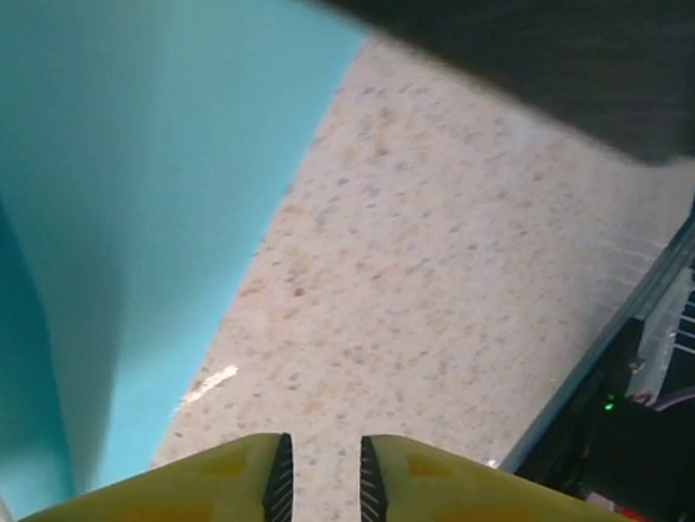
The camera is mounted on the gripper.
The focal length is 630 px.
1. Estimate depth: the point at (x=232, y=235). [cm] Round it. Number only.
12
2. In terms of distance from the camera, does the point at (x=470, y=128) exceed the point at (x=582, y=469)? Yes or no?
no
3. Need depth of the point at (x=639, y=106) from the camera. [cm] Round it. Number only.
5
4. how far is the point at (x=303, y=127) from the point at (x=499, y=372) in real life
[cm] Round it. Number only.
18
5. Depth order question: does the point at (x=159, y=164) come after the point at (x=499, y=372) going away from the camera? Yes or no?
no
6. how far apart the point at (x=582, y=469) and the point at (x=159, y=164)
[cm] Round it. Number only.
37
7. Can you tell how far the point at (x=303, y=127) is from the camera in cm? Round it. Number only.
12
